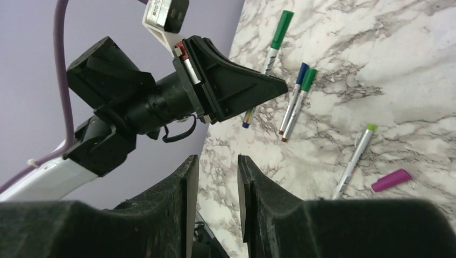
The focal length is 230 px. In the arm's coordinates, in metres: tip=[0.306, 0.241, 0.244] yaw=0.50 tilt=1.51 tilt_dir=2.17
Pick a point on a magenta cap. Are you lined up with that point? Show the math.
Magenta cap: at (391, 180)
Going straight down, the gripper lands at: (405, 205)
Offset right in the image ≈ 0.000 m
Offset up in the image ≈ 0.026 m
Image right, in the arm's axes = (cos(yaw), sin(yaw)) = (cos(0.50), sin(0.50)) = (0.878, 0.479)
Image up, in the arm's axes = (-sin(yaw), cos(yaw)) = (-0.479, 0.878)
Move = offset right × image right + offset up × image up = 0.000 × (0.878, 0.479) + 0.026 × (-0.479, 0.878) = (-0.012, 0.023) m
Goal = tip + move = (0.306, 0.241) + (-0.012, 0.023) = (0.294, 0.264) m
Length of the move = √((-0.012)² + 0.023²) = 0.026 m
Lined up (within 0.02 m)? 0.026 ≥ 0.02, so no
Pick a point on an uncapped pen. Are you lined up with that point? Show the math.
Uncapped pen: at (355, 160)
Going straight down, the gripper lands at: (405, 205)
Offset right in the image ≈ -0.032 m
Offset up in the image ≈ 0.065 m
Image right, in the arm's axes = (cos(yaw), sin(yaw)) = (cos(0.50), sin(0.50)) = (0.878, 0.479)
Image up, in the arm's axes = (-sin(yaw), cos(yaw)) = (-0.479, 0.878)
Move = offset right × image right + offset up × image up = -0.032 × (0.878, 0.479) + 0.065 × (-0.479, 0.878) = (-0.059, 0.042) m
Goal = tip + move = (0.306, 0.241) + (-0.059, 0.042) = (0.247, 0.283) m
Length of the move = √((-0.059)² + 0.042²) = 0.072 m
Lined up (within 0.02 m)? 0.072 ≥ 0.02, so no
